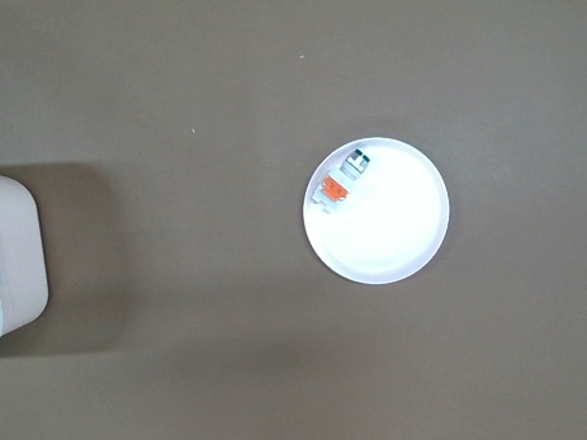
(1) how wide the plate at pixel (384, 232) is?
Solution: Best guess: 185 millimeters.
